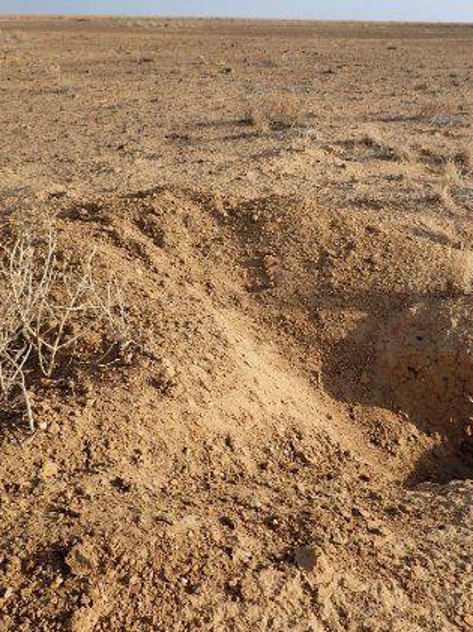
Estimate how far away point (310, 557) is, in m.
2.559
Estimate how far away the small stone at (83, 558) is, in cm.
236.7
